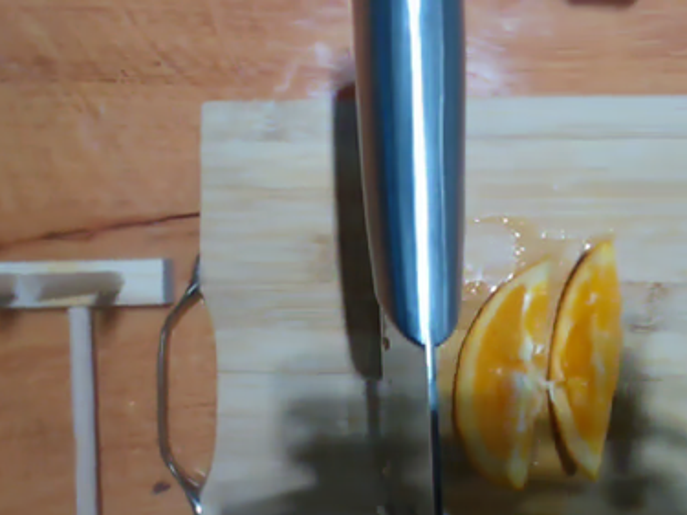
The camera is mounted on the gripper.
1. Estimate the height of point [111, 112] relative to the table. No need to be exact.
Approximately 0 cm
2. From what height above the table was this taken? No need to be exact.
Approximately 36 cm
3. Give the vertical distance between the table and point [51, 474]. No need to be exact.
Approximately 0 cm
